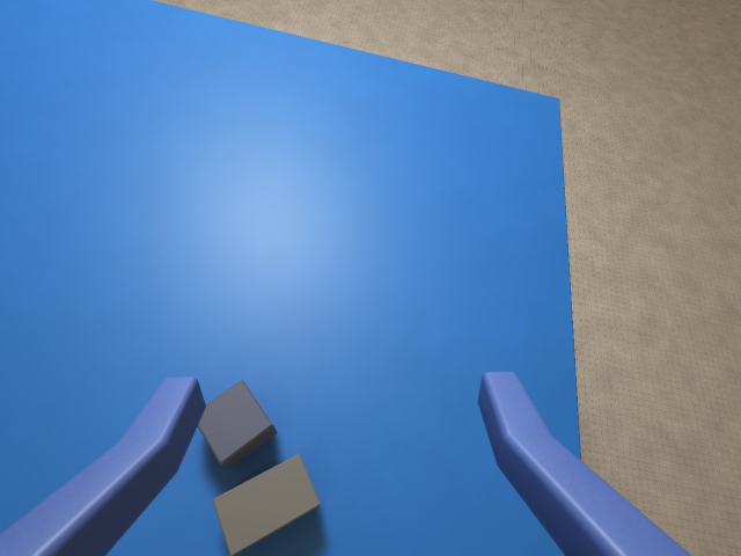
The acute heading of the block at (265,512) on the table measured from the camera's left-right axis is 28°.
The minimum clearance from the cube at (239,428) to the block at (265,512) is 0.6 inches.
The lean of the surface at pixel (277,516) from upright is 90°.
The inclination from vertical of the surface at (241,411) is 90°.
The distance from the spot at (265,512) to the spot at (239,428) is 2.0 inches.
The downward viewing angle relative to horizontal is 61°.
